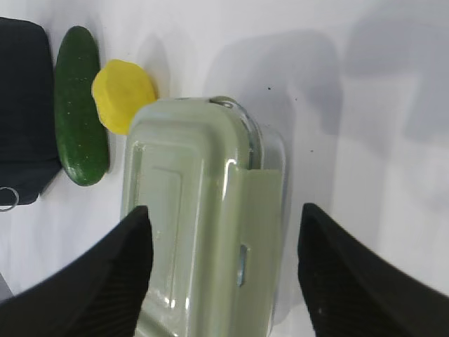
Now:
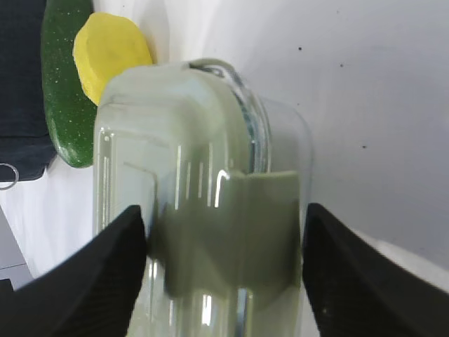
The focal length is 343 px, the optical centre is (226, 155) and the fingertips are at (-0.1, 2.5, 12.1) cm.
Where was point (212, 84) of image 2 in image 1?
[226, 113]
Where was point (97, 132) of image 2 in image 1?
[127, 146]
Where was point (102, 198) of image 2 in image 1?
[134, 194]
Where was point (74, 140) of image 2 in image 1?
[82, 162]
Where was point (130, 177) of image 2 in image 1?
[158, 177]
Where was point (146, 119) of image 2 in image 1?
[174, 134]
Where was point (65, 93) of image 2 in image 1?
[76, 122]
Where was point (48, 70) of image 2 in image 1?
[61, 104]
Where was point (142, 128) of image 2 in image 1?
[170, 140]
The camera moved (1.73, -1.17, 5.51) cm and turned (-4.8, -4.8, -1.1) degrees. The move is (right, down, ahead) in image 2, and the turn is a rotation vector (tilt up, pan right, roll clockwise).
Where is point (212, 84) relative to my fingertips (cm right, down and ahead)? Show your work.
In image 1: (226, 113)
Lens distortion: small
Corrected for the turn = (226, 113) rotated by (4.8, 4.8, 1.1) degrees = (256, 84)
Shift in x = 256 - 212 = 44 px
Pixels from centre = 256 - 226 = 30 px
Depth = (focal length * move right - pixels from centre * move ahead) / shift = (343 * 1.73 - 30 * 5.51) / 44 = (593.39 - 165.3) / 44 = 428.09 / 44 = 9.7 cm
Right of the camera = (x - centre x) * depth / focal length = (212 - 226) * 9.7 / 343 = -0.4 cm
Down from the camera = (y - centre y) * depth / focal length = (84 - 155) * 9.7 / 343 = -2.0 cm
Offset = (right, down, depth) - fingertips = (-0.4, -2.0, 9.7) - (-0.1, 2.5, 12.1) = (-0.3, -4.5, -2.4) cm
Between the fingers? no
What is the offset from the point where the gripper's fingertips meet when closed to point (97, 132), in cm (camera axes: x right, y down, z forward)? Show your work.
In image 1: (127, 146)
Lens distortion: small
Corrected for the turn = (127, 146) rotated by (4.8, 4.8, 1.1) degrees = (157, 116)
Shift in x = 157 - 97 = 60 px
Pixels from centre = 157 - 226 = -69 px
Depth = (focal length * move right - pixels from centre * move ahead) / shift = (343 * 1.73 - (-69) * 5.51) / 60 = (593.39 - (-380.19)) / 60 = 973.58 / 60 = 16.2 cm
Right of the camera = (x - centre x) * depth / focal length = (97 - 226) * 16.2 / 343 = -6.1 cm
Down from the camera = (y - centre y) * depth / focal length = (132 - 155) * 16.2 / 343 = -1.1 cm
Offset = (right, down, depth) - fingertips = (-6.1, -1.1, 16.2) - (-0.1, 2.5, 12.1) = (-6.0, -3.6, 4.1) cm
Between the fingers? no
